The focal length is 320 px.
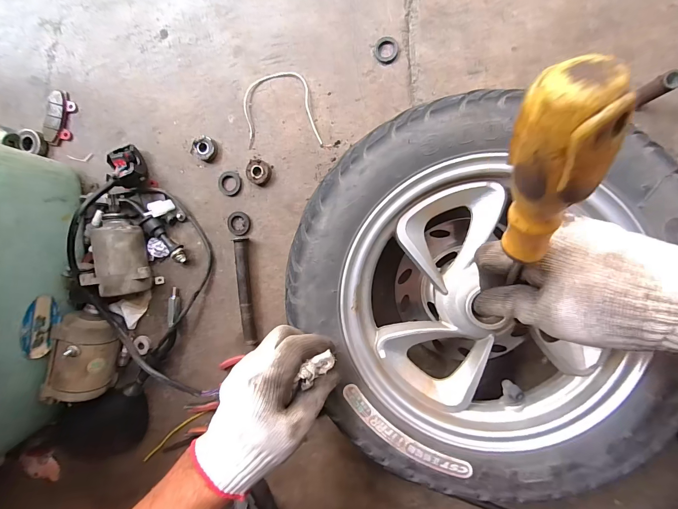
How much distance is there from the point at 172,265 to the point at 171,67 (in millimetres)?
268

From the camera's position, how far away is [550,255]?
201 millimetres

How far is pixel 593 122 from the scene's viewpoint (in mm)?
99

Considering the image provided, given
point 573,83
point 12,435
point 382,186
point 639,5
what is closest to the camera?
point 573,83

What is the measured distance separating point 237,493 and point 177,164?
1.280 feet

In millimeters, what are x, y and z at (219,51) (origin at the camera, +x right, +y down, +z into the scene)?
(-157, -266, 426)

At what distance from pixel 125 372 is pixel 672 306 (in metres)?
0.60

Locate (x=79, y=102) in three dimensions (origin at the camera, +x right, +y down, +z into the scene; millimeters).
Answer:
(-372, -217, 464)

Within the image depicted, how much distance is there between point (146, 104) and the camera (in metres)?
0.45

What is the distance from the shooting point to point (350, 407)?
12.63 inches

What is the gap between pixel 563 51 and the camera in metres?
0.37

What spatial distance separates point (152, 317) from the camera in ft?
1.56

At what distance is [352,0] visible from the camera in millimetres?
395

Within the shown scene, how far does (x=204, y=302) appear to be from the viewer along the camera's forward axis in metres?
0.46

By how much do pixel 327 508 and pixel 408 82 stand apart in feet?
1.93

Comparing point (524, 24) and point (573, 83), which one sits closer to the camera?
point (573, 83)

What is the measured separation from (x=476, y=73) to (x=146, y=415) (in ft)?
2.14

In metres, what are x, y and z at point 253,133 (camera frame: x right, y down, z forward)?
(-0.112, -0.159, 0.426)

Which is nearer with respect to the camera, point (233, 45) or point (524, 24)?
point (524, 24)

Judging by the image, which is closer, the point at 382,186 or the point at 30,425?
the point at 382,186

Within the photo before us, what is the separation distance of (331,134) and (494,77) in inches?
7.99

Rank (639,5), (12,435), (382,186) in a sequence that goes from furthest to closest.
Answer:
(12,435) > (639,5) > (382,186)

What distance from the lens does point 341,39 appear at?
0.40 meters
